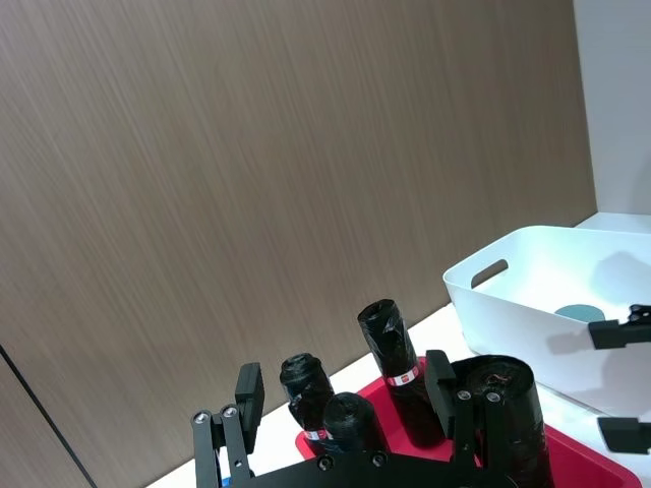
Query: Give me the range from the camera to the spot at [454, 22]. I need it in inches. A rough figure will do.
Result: 25 inches from the camera.
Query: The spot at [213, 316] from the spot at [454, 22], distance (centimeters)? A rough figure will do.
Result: approx 57 centimeters
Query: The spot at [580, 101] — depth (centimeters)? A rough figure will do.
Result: Approximately 78 centimeters.
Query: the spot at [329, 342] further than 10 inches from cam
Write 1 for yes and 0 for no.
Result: 1
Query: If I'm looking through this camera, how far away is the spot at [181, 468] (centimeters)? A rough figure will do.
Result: I'd estimate 53 centimeters.
